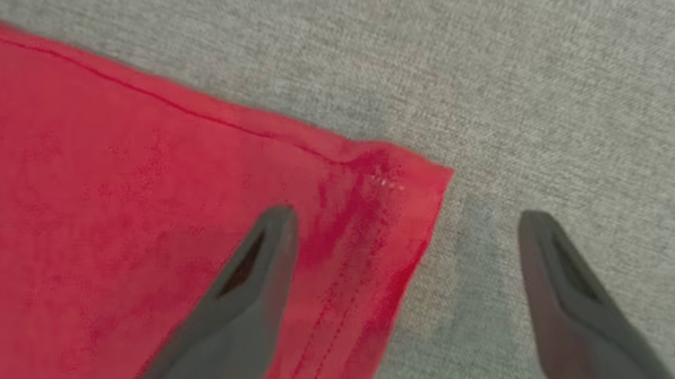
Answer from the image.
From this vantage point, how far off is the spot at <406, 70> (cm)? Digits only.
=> 14.1
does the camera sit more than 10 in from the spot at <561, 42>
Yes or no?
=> No.
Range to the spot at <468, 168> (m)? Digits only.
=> 0.142
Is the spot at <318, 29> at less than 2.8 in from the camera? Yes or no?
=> No.
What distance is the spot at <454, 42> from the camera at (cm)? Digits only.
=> 14.0
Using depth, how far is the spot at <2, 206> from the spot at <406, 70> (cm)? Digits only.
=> 10.5
